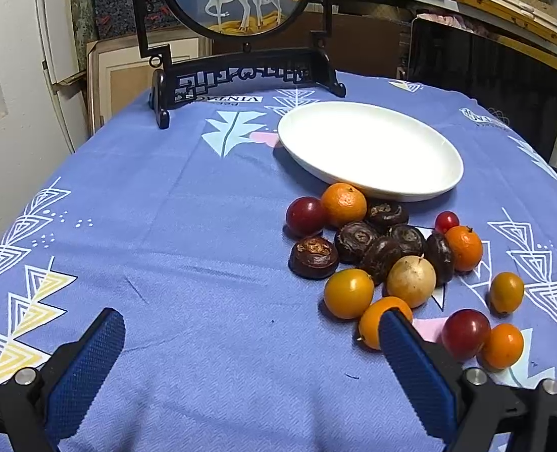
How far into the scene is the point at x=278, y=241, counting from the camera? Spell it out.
Eleven inches
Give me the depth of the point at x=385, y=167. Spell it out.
Fifteen inches
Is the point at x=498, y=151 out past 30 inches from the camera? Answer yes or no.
No
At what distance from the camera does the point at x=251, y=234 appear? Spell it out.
Twelve inches
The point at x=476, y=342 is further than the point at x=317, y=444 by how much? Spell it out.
One inch
